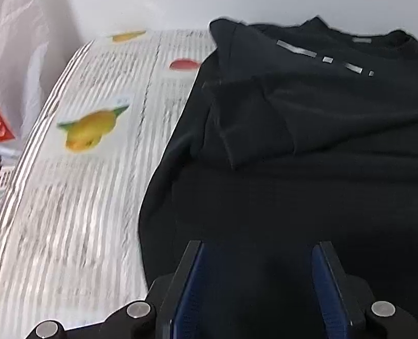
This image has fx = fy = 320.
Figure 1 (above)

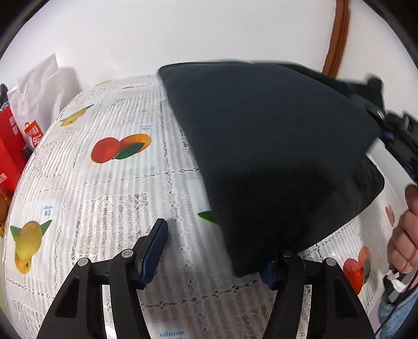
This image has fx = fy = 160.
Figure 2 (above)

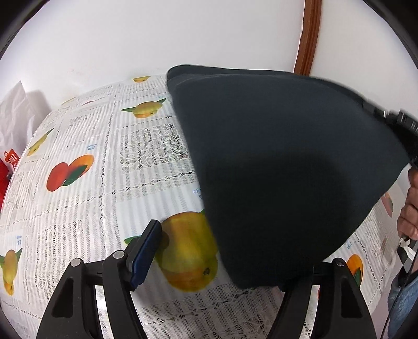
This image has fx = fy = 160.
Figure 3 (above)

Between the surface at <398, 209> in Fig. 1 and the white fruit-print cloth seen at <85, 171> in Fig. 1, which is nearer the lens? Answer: The surface at <398, 209> in Fig. 1 is closer.
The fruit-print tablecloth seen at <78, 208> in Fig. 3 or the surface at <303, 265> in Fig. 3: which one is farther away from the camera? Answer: The fruit-print tablecloth seen at <78, 208> in Fig. 3 is the more distant one.
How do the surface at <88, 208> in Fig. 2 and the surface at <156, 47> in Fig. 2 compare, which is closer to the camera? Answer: The surface at <88, 208> in Fig. 2 is closer.
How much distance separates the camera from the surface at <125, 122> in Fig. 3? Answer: I'd say 20.8 cm.
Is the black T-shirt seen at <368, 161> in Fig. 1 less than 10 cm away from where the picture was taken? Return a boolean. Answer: False
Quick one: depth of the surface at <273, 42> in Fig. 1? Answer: Maybe 38.7 cm.
